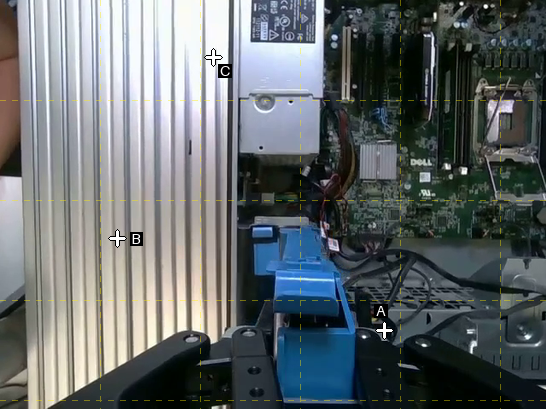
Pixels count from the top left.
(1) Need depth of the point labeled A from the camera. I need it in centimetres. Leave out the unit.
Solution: 33.2
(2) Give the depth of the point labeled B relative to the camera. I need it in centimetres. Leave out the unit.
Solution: 42.4
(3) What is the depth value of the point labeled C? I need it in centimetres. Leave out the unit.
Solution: 42.1
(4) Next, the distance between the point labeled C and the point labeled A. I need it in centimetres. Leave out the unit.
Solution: 37.4
